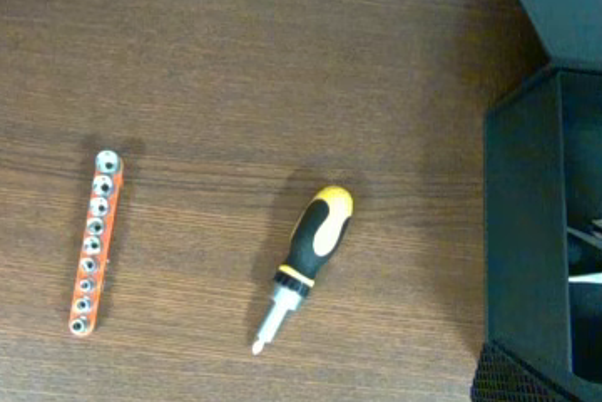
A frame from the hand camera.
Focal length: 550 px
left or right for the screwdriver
right
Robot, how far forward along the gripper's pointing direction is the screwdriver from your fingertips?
22.5 centimetres
